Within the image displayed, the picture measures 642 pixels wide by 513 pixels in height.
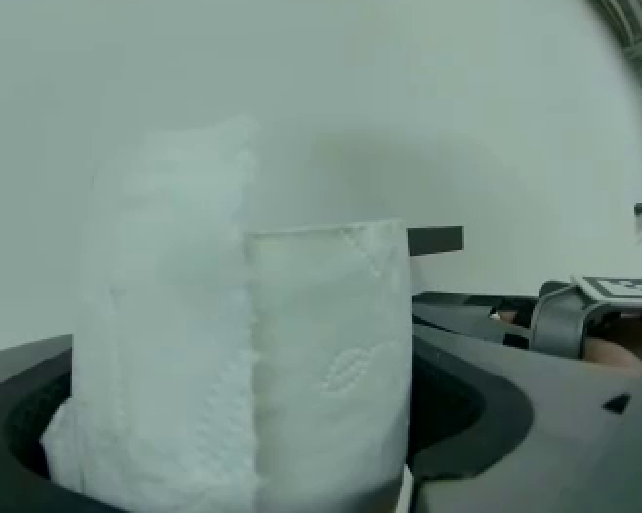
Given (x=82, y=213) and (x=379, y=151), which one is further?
(x=379, y=151)

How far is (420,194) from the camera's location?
35.8 cm

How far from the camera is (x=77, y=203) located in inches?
7.64

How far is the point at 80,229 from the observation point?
7.81 inches

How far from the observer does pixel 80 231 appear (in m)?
0.199

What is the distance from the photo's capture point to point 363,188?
32.0cm

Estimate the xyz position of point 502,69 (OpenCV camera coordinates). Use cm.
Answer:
(35.8, -32.2, 45.8)

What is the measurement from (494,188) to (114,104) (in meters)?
0.508

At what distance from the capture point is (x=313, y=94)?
285 millimetres

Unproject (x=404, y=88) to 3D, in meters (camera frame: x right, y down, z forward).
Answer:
(0.117, -0.208, 0.342)

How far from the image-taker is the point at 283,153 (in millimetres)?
276

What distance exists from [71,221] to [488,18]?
0.767 meters

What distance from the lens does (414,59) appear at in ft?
1.146

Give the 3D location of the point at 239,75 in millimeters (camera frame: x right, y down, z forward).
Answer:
(-76, -179, 247)

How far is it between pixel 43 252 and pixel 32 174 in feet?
0.236

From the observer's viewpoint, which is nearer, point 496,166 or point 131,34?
point 131,34

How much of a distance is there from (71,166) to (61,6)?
185mm

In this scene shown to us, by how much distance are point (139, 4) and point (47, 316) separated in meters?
0.325

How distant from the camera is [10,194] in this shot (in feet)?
0.539

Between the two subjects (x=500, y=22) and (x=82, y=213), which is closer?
(x=82, y=213)

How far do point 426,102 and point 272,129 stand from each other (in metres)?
0.226
